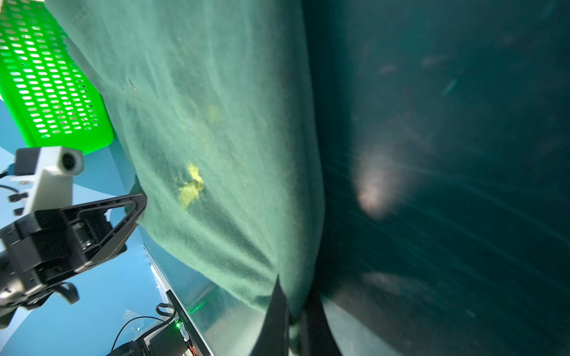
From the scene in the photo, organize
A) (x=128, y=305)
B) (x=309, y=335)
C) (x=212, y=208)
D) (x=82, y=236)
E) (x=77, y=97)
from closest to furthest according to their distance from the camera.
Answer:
1. (x=309, y=335)
2. (x=212, y=208)
3. (x=82, y=236)
4. (x=77, y=97)
5. (x=128, y=305)

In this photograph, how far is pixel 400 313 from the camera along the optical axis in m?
0.067

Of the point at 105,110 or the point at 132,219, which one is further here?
the point at 105,110

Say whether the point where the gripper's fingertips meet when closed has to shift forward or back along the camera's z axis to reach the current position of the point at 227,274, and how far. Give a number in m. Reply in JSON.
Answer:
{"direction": "forward", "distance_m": 0.033}

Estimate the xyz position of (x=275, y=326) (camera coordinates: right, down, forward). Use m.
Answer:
(-0.003, 0.046, 0.061)

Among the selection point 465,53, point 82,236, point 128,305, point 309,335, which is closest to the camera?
point 465,53

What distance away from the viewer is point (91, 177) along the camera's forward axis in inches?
19.96

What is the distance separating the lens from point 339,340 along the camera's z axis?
3.59 inches

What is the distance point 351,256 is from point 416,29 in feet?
0.213

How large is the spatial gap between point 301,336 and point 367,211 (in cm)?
4.2

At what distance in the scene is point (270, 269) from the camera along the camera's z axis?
0.321ft

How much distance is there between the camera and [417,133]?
4.7cm

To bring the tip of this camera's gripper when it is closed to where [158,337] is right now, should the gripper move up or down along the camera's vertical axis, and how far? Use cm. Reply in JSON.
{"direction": "down", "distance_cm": 27.3}

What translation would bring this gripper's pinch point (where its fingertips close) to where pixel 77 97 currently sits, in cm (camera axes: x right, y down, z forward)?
(-32.7, -15.1, 21.8)

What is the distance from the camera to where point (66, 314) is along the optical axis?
54.0cm

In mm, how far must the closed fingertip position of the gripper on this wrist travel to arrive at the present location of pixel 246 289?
39

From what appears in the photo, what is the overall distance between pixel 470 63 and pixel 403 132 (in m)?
0.016

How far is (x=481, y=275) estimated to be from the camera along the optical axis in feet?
0.160

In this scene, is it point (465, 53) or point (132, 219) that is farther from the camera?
point (132, 219)

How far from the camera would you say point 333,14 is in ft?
0.156

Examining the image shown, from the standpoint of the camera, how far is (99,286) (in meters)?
0.579

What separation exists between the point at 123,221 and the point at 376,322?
267mm

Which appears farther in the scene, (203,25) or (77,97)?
(77,97)

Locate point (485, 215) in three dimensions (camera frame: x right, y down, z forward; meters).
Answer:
(0.045, 0.010, 0.045)

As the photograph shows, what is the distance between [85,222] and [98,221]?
0.011 meters

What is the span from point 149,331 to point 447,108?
2.020 ft

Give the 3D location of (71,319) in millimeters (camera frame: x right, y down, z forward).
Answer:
(-591, 396, 551)
